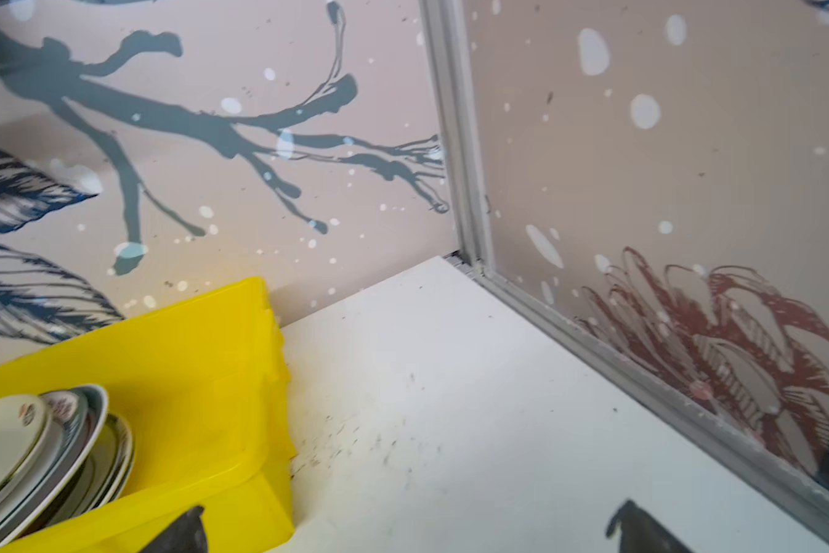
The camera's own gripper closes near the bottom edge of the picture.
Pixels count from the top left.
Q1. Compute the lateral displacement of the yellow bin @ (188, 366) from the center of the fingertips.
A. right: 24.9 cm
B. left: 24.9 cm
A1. B

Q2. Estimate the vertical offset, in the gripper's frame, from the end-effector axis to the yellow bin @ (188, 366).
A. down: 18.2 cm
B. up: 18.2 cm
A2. A

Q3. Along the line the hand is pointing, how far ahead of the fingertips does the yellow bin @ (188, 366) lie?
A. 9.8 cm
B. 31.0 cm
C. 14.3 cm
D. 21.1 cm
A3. B

